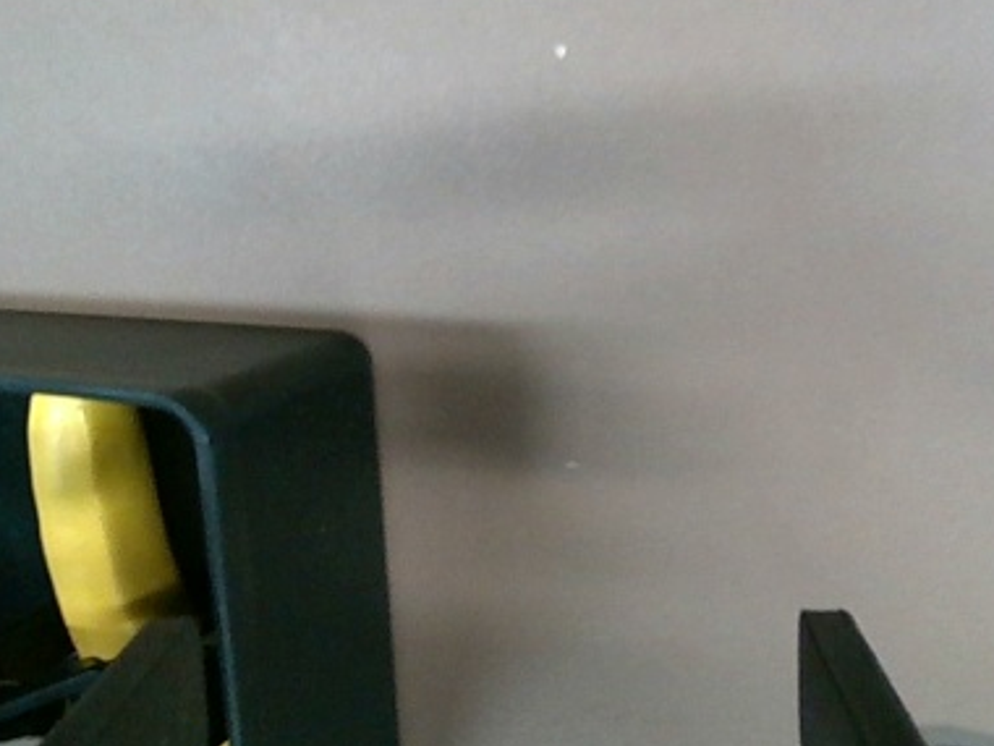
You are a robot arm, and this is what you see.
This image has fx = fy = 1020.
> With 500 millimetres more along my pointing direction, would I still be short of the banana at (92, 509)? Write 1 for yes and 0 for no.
0
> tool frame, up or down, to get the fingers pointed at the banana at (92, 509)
Move the gripper down.
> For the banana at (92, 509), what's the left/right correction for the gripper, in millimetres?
That's 162 millimetres left.
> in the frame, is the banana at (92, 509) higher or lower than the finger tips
In the frame, the banana at (92, 509) appears higher than the finger tips.
